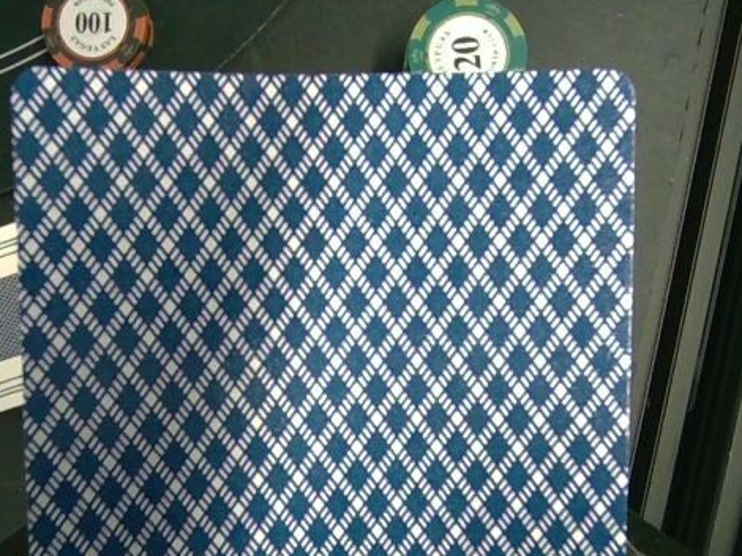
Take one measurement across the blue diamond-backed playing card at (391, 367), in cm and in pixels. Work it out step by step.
Physical span ≈ 6.1 cm
Edge pixels: (24, 365), (629, 369)
Span in the image = √((629 - 24)² + (369 - 365)²) = 605 px
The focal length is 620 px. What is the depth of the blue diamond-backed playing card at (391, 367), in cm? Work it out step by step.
Distance from the camera = focal length × physical span / span in the image = 620 × 6.1 / 605 = 6.3 cm
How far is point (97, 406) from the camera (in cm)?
6.1
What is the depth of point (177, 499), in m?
0.062
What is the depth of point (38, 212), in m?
0.060
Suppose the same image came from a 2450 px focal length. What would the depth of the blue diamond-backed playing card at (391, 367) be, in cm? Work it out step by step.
Distance from the camera = focal length × physical span / span in the image = 2450 × 6.1 / 605 = 24.7 cm
